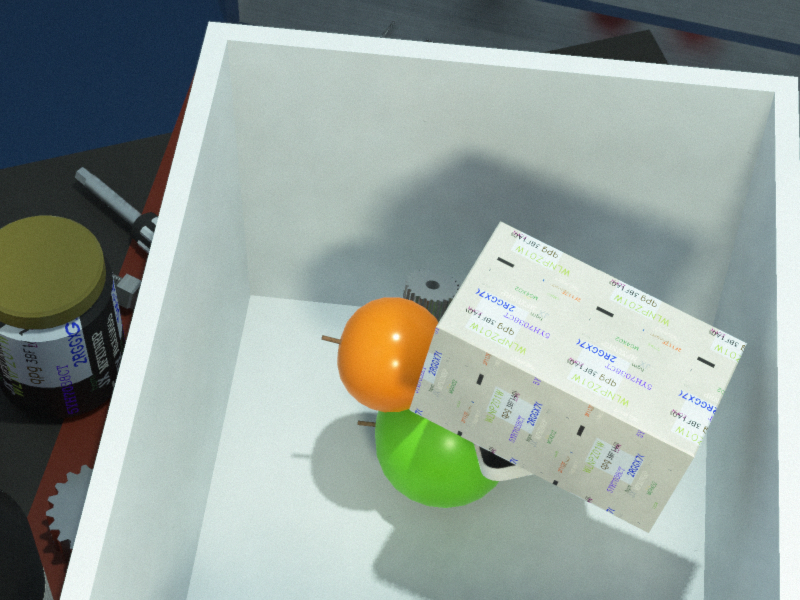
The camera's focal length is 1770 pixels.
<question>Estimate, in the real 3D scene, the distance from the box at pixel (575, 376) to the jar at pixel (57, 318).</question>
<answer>304 mm</answer>
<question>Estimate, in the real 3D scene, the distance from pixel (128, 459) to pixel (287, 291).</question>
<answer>318 mm</answer>
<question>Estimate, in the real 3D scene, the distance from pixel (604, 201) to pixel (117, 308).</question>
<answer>279 mm</answer>
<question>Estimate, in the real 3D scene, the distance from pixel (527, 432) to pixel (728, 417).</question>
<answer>154 mm</answer>
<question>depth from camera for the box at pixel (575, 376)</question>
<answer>797 mm</answer>
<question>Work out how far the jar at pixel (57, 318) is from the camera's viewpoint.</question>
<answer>949 mm</answer>
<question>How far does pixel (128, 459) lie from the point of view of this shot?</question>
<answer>763 mm</answer>
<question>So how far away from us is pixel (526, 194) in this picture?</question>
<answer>971 mm</answer>
